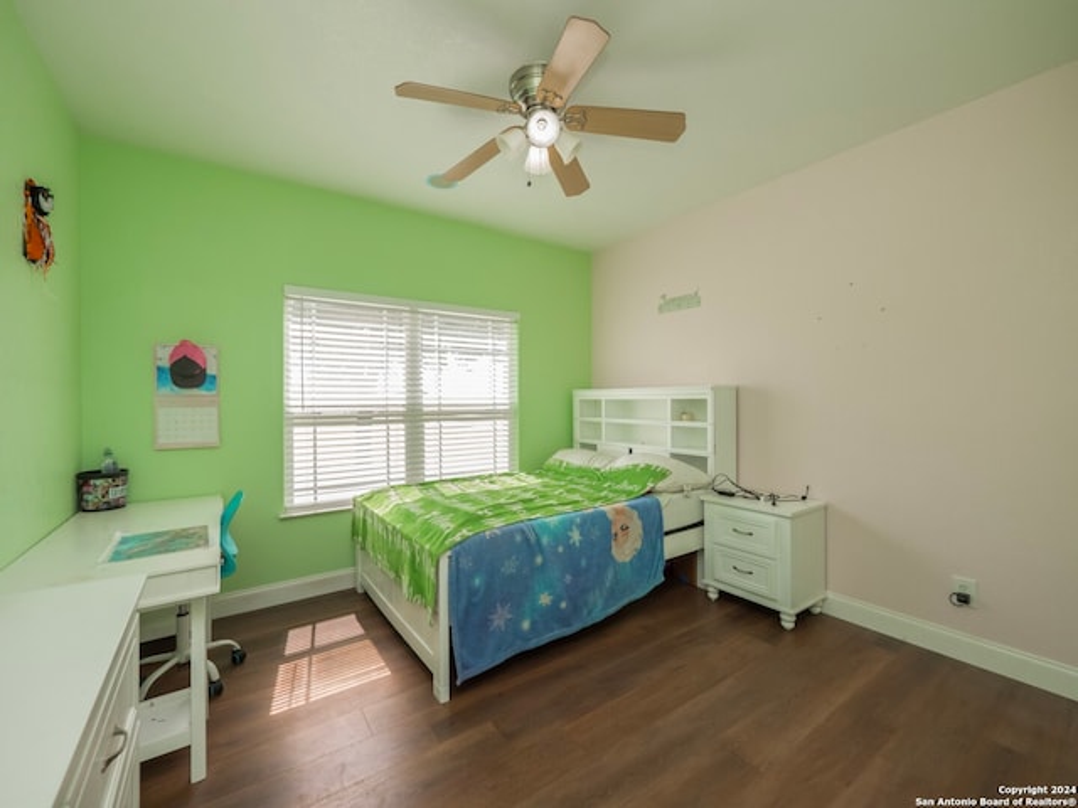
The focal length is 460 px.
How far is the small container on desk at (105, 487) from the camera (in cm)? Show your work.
Edge pixels: (75, 490), (128, 490)
Real span ≈ 26.5 cm
Span in pixels = 128 − 75 = 53 px
Depth = focal length × real span ÷ span in pixels = 460 × 26.5 ÷ 53 = 230.0 cm
